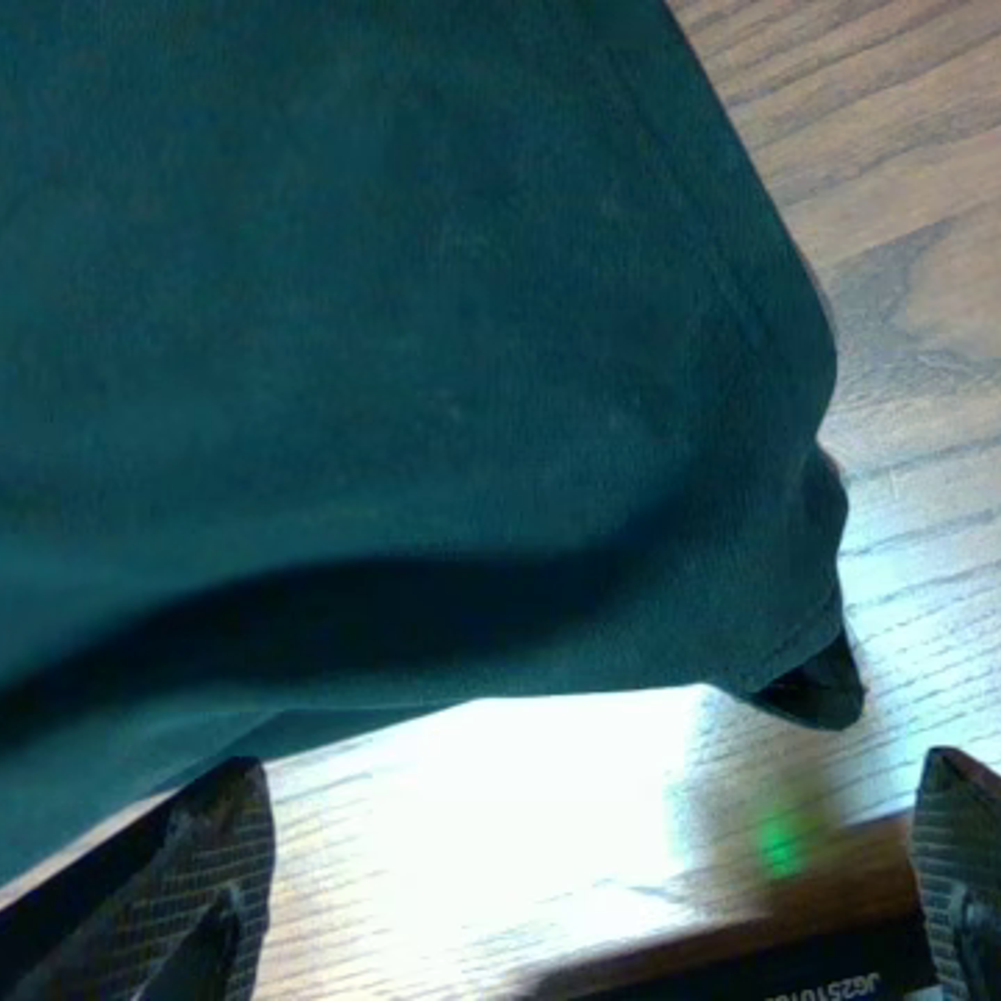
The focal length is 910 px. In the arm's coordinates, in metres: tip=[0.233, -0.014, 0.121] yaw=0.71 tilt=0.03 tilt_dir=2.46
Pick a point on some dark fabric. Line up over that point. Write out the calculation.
Dark fabric: pixel (271, 362)
Where the gripper would land: (592, 449)
Gap right in the picture ≈ -0.070 m
Gap up in the picture ≈ 0.019 m
Picture right, in the arm's axes = (cos(yaw), sin(yaw)) = (cos(0.71), sin(0.71)) = (0.758, 0.652)
Picture up, in the arm's axes = (-sin(yaw), cos(yaw)) = (-0.652, 0.758)
Move = gap right × picture right + gap up × picture up = -0.070 × (0.758, 0.652) + 0.019 × (-0.652, 0.758) = (-0.065, -0.031) m
Goal = tip + move = (0.233, -0.014) + (-0.065, -0.031) = (0.168, -0.045) m
Length of the move = √((-0.065)² + (-0.031)²) = 0.072 m
Lined up before the move (within 0.02 m)? 0.072 ≥ 0.02, so no
